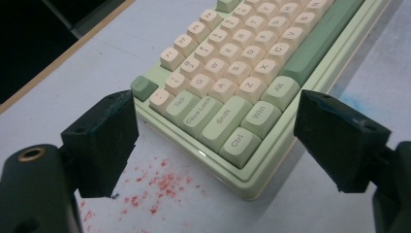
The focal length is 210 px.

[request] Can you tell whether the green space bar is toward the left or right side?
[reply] Right.
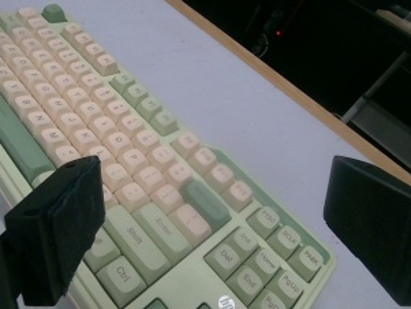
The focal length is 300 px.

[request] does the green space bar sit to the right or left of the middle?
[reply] Left.
